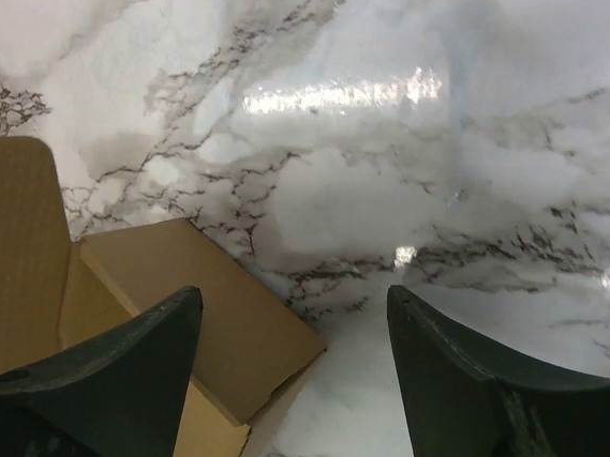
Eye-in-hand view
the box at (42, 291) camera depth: 5.8in.
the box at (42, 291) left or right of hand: Left.
